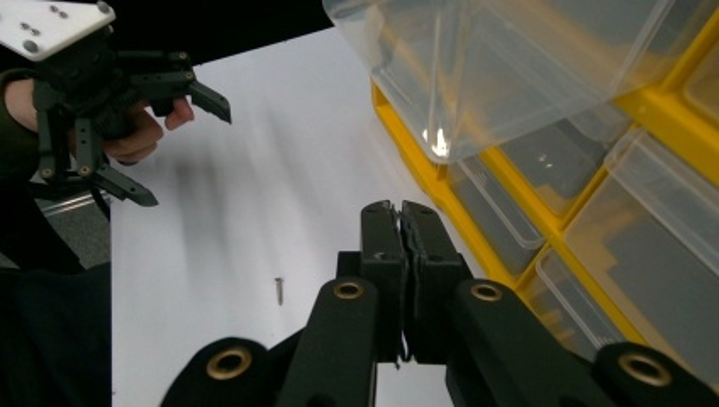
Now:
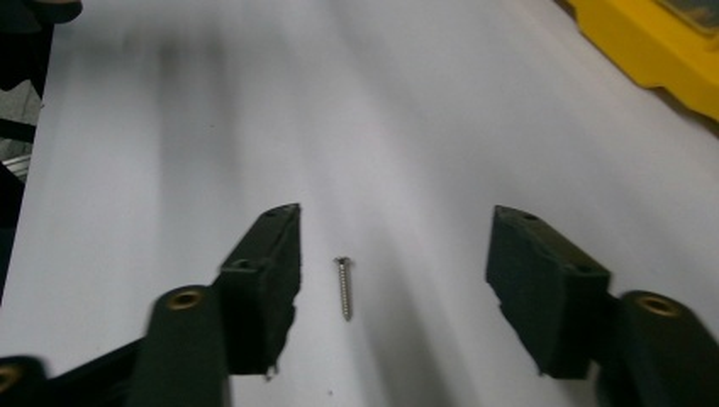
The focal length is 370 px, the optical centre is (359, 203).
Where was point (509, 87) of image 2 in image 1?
[361, 190]
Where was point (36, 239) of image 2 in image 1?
[122, 280]
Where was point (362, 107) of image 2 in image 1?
[289, 202]
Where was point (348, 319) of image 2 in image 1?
[280, 304]
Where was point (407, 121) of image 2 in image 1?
[312, 210]
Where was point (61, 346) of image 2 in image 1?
[146, 328]
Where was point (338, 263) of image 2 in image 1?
[275, 281]
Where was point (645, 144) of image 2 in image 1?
hidden
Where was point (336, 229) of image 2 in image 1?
[276, 265]
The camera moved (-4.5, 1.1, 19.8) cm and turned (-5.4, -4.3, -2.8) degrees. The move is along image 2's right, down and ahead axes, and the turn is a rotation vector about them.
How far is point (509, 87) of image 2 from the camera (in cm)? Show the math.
Same point in image 1: (361, 190)
Lens distortion: small
With the camera's turn undone = (361, 190) rotated by (5.4, 4.3, 2.8) degrees = (390, 156)
Parallax in x = 390 − 509 = -119 px
Pixels from centre = 390 − 359 = 31 px
Depth = (focal length × move right − pixels from centre × move ahead) ÷ parallax = (370 × (-4.5) − 31 × 19.8) ÷ (-119) = (-1665 − 613.8) ÷ (-119) = -2278.8 ÷ (-119) = 19.1 cm
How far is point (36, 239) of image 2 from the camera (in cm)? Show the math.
Same point in image 1: (122, 280)
Lens distortion: small
With the camera's turn undone = (122, 280) rotated by (5.4, 4.3, 2.8) degrees = (160, 231)
Parallax in x = 160 − 36 = 124 px
Pixels from centre = 160 − 359 = -199 px
Depth = (focal length × move right − pixels from centre × move ahead) ÷ parallax = (370 × (-4.5) − (-199) × 19.8) ÷ 124 = (-1665 − (-3940.2)) ÷ 124 = 2275.2 ÷ 124 = 18.3 cm
